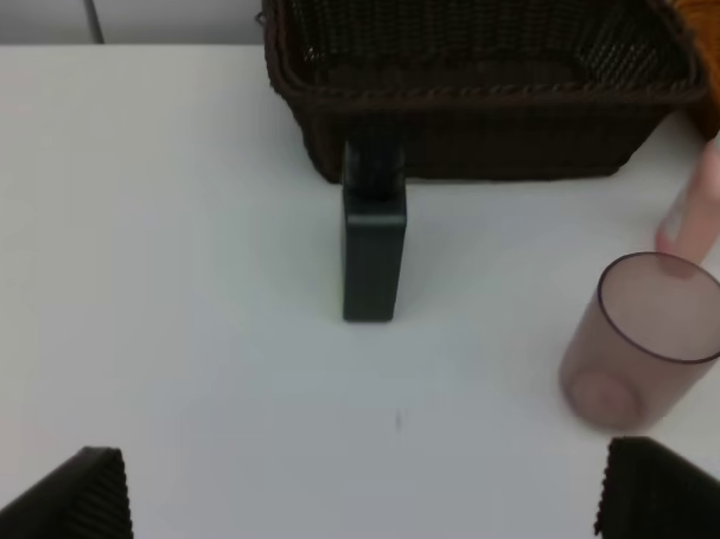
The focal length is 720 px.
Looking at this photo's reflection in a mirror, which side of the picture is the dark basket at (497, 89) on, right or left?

Left.

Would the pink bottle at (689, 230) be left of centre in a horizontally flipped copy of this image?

Yes.

